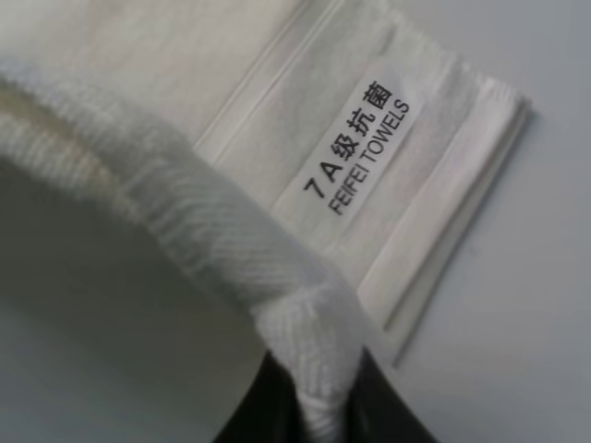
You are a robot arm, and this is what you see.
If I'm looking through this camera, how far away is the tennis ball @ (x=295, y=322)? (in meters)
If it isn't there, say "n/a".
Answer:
n/a
